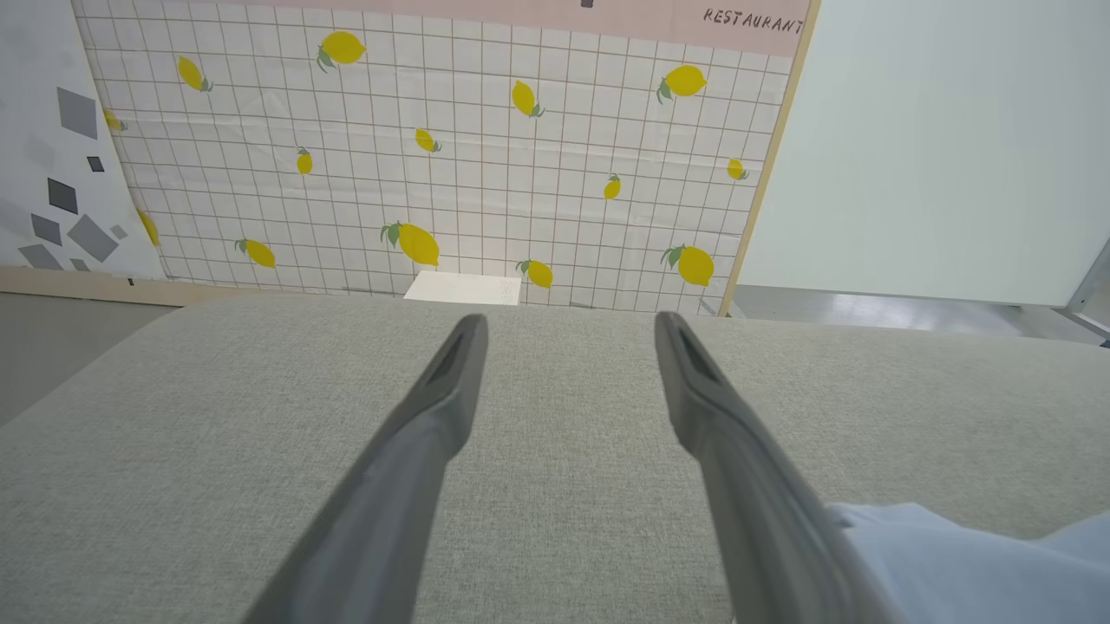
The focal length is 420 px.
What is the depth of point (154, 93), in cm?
73.2
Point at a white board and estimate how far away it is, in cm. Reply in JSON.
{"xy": [934, 200], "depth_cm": 99.9}
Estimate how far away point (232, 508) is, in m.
0.204
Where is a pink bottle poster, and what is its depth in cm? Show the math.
Position in the image: (368, 141)
Edge pixels: (120, 157), (767, 157)
Size in pixels = 767 - 120 = 647 px
Physical size ≈ 126.5 cm
Depth = focal length * physical size / size in pixels = 420 * 126.5 / 647 = 82.1 cm
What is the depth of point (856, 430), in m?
0.276
